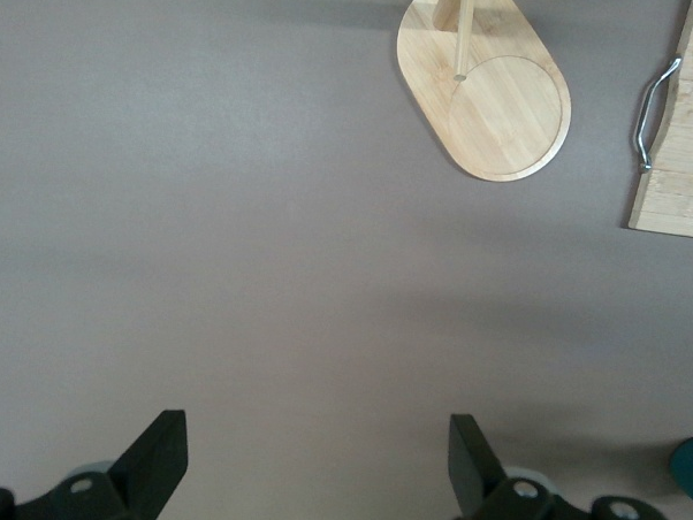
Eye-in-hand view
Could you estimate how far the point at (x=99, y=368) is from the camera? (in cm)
Estimated at 56.7 centimetres.
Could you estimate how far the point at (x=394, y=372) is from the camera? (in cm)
Estimated at 54.9 centimetres.
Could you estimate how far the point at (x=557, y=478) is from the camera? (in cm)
Estimated at 56.9 centimetres.
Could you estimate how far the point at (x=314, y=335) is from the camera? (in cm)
Estimated at 54.4 centimetres.
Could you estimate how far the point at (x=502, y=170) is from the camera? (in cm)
Estimated at 48.7 centimetres.
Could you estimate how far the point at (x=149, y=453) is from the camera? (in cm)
Estimated at 12.2 centimetres.
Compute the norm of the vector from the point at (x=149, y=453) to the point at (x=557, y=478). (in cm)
Looks like 60.1 centimetres.
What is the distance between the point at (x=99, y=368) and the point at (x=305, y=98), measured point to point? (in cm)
Close to 42.5 centimetres.
